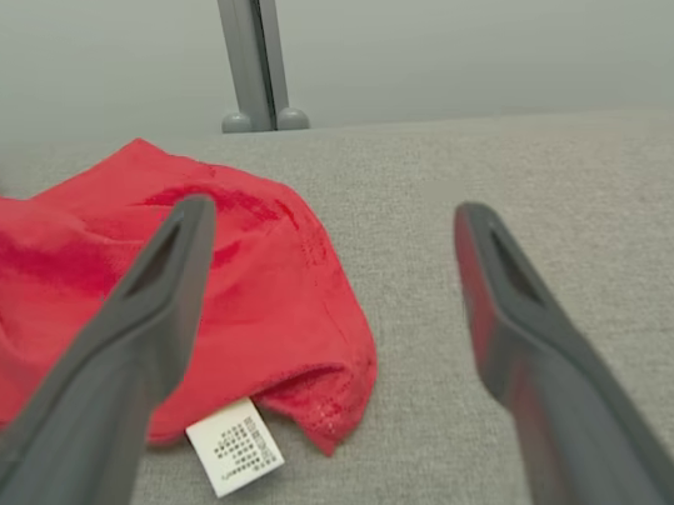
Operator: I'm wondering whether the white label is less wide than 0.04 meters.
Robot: yep
